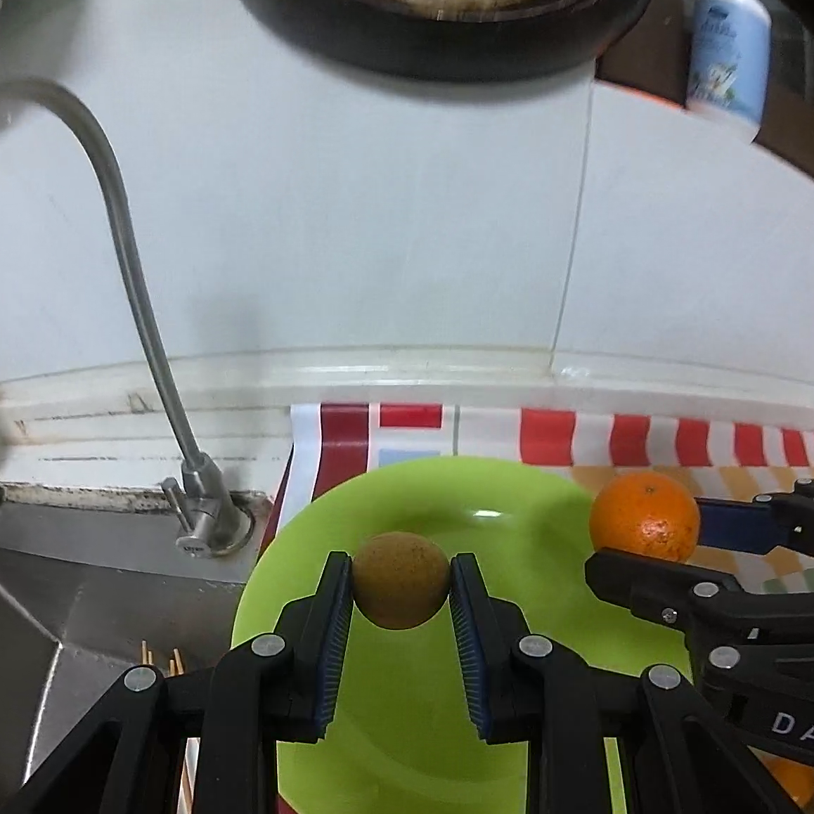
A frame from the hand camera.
1. What's the as-the-crow-flies distance from the green plate near (399, 782) to the curved faucet near (216, 525), in centimeters? Use a full sentence.
The real-world distance between the green plate near (399, 782) and the curved faucet near (216, 525) is approximately 16.2 centimeters.
2. Check whether the width of the small brown fruit near (399, 569) is under 4 centimeters. True or false?
True
3. Tell me the distance from the viewpoint to the orange near (645, 512). (Unit: centimeters) Use a full sentence.
Measured from the camera, the orange near (645, 512) is 12.1 centimeters away.
